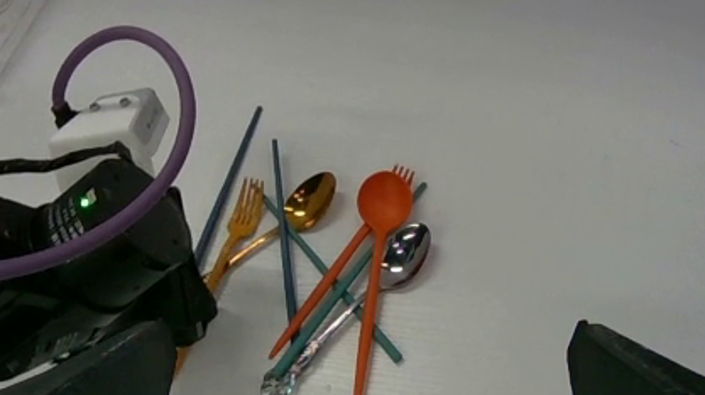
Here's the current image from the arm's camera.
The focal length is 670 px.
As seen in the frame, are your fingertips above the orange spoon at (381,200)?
No.
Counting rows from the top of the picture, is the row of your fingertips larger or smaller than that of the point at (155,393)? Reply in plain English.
The row number is smaller for the fingertips.
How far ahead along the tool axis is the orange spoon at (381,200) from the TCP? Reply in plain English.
Roughly 270 mm.
